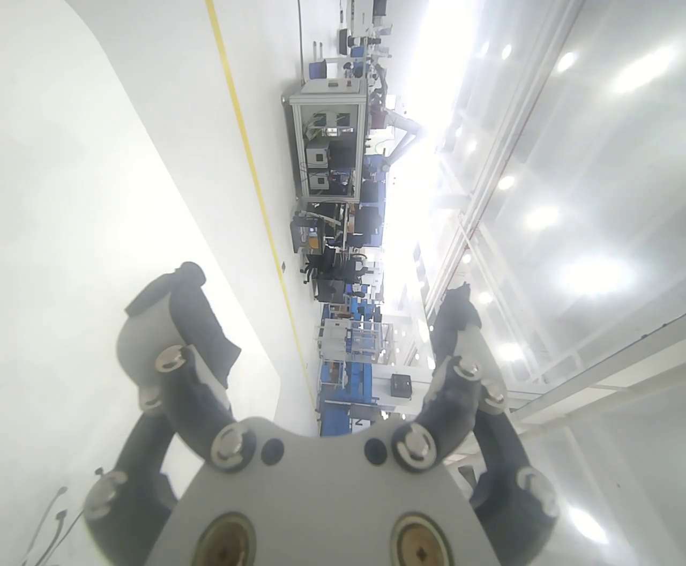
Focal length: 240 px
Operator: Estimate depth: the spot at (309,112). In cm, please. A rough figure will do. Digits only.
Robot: 263
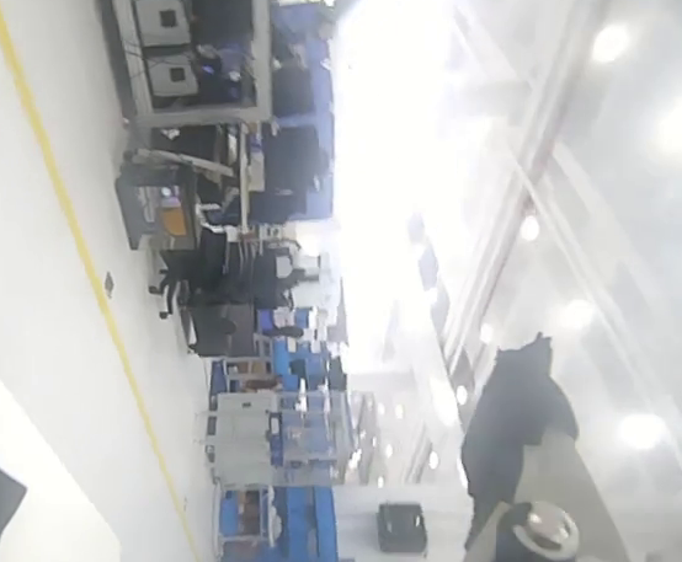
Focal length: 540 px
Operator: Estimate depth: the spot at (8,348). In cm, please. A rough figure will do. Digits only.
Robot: 164
